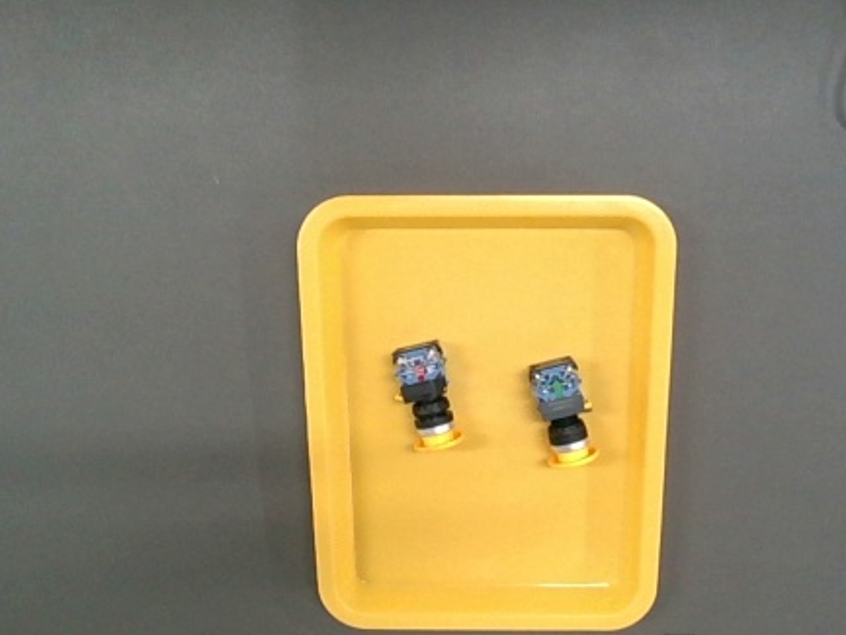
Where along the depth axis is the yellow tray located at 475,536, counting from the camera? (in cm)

roughly 60.7 cm

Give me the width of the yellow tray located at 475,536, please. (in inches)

roughly 10.4 in

